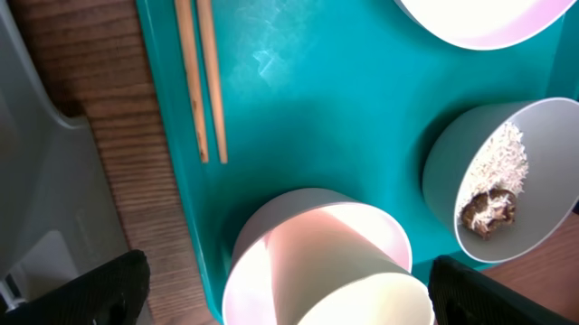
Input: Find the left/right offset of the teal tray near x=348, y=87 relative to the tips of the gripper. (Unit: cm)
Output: Right by 3.8 centimeters
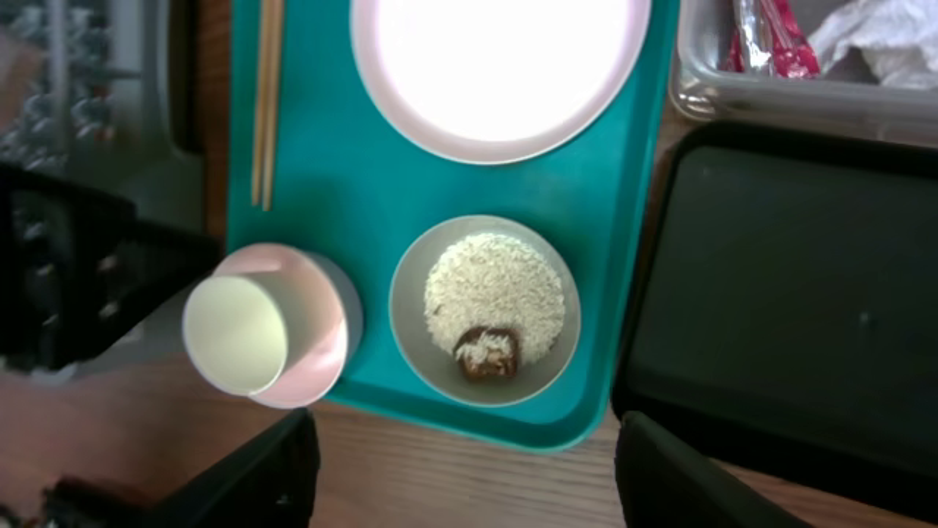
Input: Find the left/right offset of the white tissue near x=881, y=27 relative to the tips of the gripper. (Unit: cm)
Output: Right by 19.2 centimeters
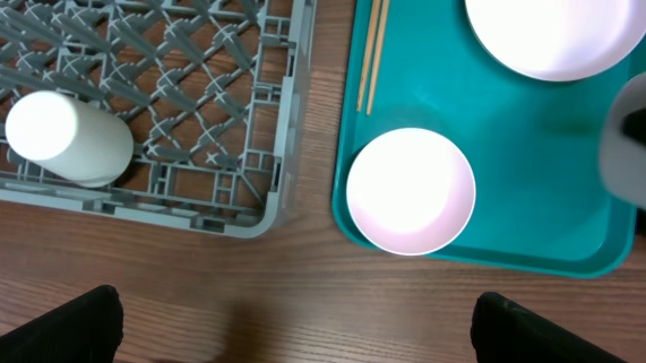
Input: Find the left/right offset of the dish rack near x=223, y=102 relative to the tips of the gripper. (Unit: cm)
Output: Left by 6.4 centimeters
